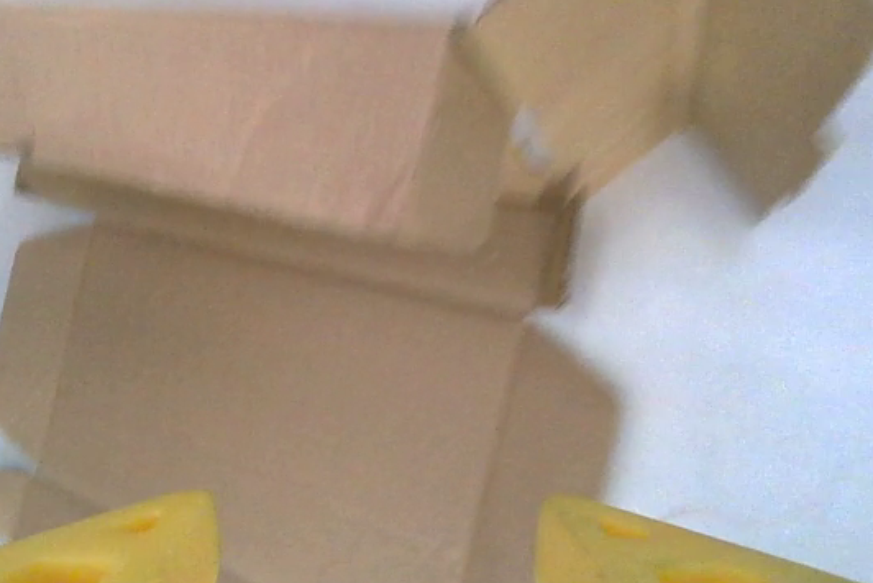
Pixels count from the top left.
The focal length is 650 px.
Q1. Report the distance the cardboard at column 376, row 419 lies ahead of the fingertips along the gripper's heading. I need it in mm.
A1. 177 mm.

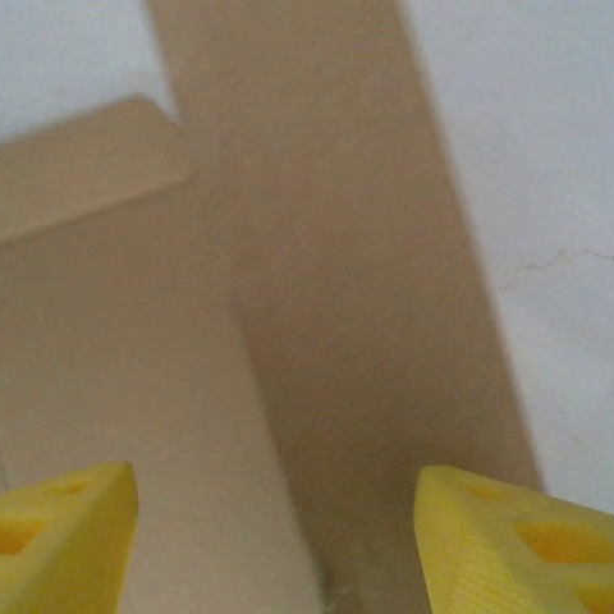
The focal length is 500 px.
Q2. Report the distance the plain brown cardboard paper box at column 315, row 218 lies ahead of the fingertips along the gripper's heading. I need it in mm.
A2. 30 mm.

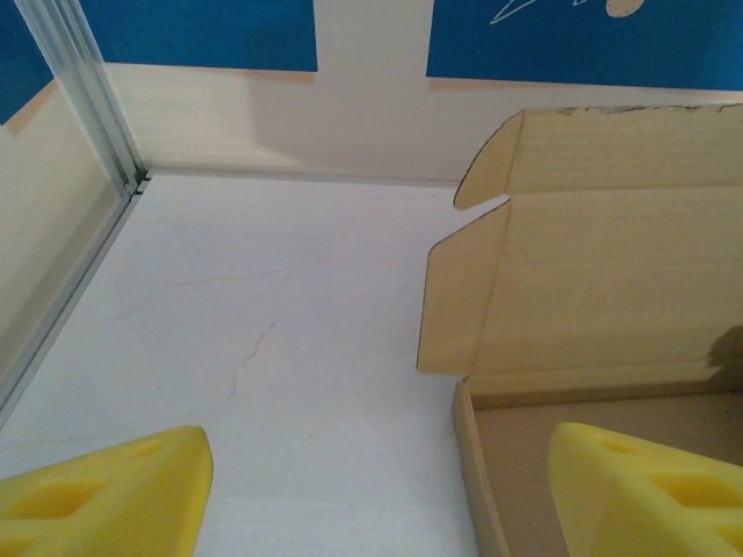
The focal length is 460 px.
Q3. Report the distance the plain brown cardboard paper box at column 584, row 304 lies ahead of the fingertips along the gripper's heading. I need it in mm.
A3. 199 mm.

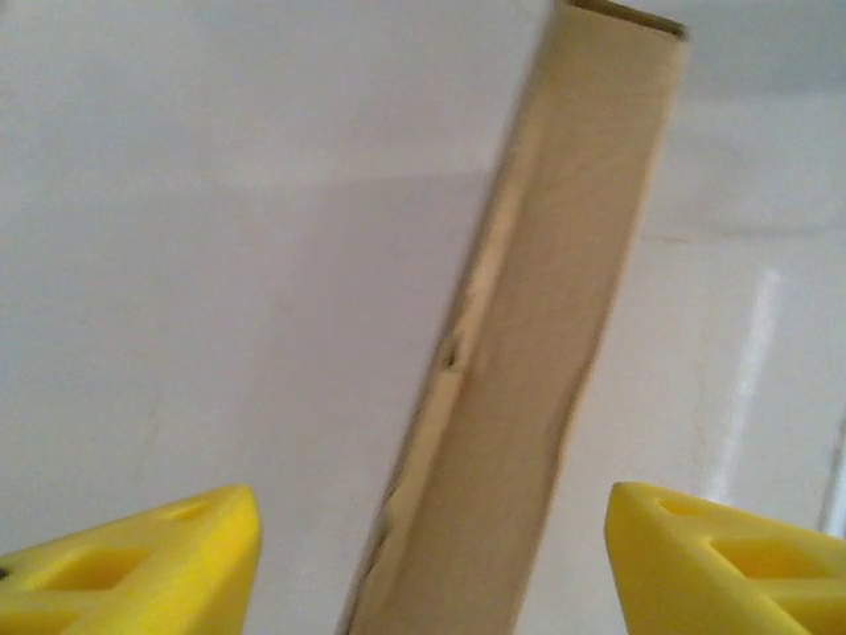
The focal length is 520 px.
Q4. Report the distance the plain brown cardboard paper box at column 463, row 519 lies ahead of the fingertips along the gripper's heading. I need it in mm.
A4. 55 mm.

